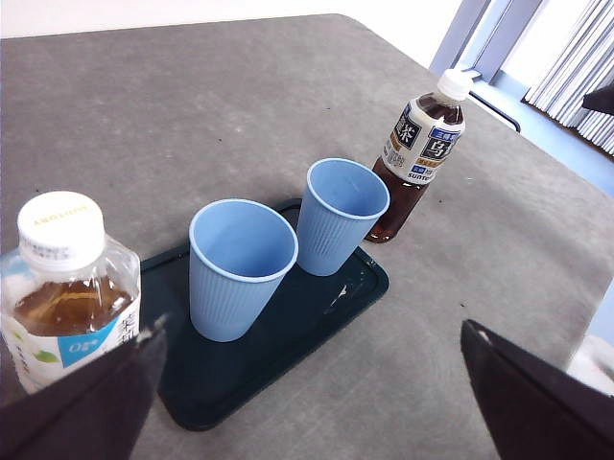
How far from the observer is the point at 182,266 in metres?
0.43

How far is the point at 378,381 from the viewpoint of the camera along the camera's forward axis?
0.41 m

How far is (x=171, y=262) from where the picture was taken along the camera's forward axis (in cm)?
42.9

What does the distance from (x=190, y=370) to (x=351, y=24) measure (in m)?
0.93

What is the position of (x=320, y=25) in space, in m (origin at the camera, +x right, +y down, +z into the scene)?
(0.015, -0.459, 0.976)

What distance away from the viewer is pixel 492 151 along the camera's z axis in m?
0.82

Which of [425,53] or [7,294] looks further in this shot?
[425,53]

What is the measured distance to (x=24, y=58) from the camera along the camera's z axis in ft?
1.88

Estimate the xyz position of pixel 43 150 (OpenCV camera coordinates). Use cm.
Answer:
(-29.6, -8.7, 47.9)

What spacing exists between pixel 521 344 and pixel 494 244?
0.532ft

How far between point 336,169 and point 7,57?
1.522 feet

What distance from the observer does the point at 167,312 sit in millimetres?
390

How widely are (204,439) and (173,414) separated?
0.03 meters

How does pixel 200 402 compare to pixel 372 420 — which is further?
pixel 372 420

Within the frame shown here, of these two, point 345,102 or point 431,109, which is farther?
point 345,102

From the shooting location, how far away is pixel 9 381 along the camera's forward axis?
1.044 feet

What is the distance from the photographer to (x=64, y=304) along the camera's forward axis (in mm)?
187
